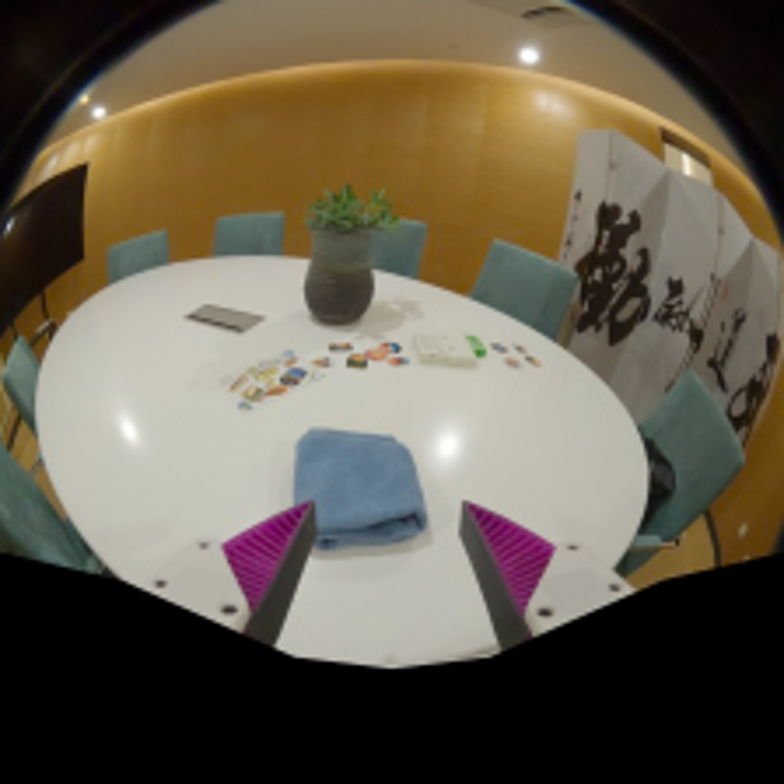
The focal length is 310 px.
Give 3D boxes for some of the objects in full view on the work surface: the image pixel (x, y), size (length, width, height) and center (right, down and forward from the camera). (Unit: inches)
1. folded blue cloth: [362, 488], [6.8, 6.7, 2.5], [-2.0, 5.3, 16.5] in

